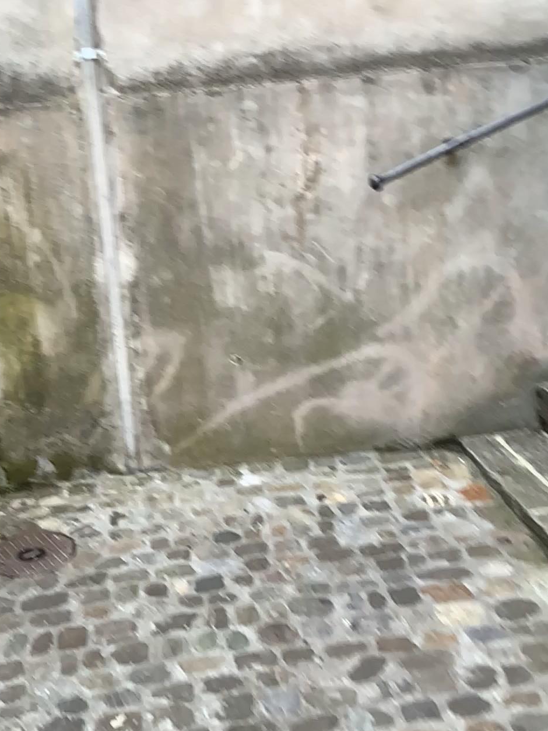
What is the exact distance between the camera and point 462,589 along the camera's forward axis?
2438mm

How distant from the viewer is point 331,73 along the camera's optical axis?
3.08 meters

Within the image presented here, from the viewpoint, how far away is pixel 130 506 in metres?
2.98

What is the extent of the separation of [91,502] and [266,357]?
77cm

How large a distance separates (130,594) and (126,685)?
360 millimetres

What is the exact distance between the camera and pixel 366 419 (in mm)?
3317

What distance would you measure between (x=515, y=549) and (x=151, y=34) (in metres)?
1.96

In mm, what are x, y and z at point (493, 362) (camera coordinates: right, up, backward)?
(774, 12, -3325)

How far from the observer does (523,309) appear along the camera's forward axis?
10.8ft

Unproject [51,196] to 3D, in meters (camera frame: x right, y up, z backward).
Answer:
(-0.74, 0.56, -3.06)

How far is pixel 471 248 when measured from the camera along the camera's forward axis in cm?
324

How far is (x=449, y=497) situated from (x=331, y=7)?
164 cm

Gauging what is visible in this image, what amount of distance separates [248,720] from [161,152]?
6.01 ft

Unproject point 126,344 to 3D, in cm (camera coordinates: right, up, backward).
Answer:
(-51, 7, -317)

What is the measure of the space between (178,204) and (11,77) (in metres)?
0.68

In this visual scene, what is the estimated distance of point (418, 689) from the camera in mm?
2090

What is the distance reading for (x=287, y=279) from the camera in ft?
10.5

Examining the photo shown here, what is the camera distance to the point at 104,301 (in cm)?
314
